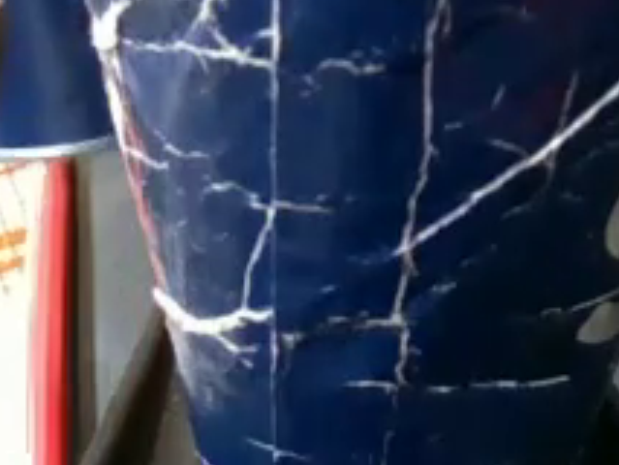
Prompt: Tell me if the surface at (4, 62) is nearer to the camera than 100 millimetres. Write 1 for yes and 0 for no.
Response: 0

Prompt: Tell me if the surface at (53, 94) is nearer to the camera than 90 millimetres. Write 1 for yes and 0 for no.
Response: 0

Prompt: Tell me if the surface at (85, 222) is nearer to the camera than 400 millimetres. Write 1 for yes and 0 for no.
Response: 1

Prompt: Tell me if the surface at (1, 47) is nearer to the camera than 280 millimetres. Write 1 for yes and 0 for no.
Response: 1

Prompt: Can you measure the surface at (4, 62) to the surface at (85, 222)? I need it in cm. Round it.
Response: Best guess: 9 centimetres.

